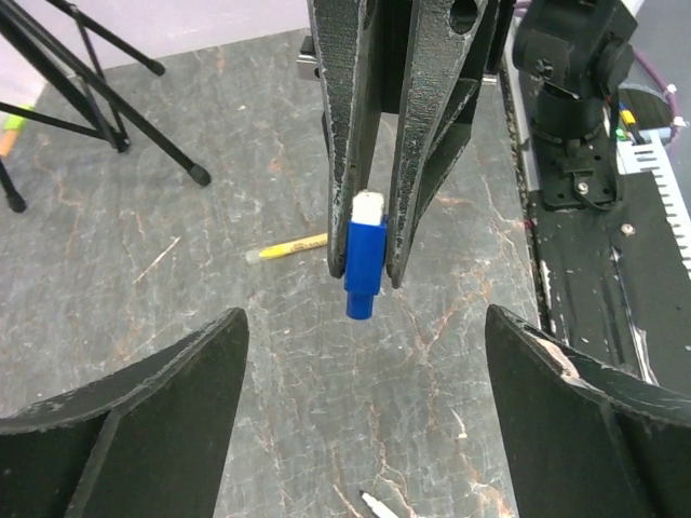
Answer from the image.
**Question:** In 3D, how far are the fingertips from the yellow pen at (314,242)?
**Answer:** Measured from the fingertips, the yellow pen at (314,242) is 325 mm away.

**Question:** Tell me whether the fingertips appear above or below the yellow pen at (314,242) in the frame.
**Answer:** The fingertips appear below the yellow pen at (314,242) in the frame.

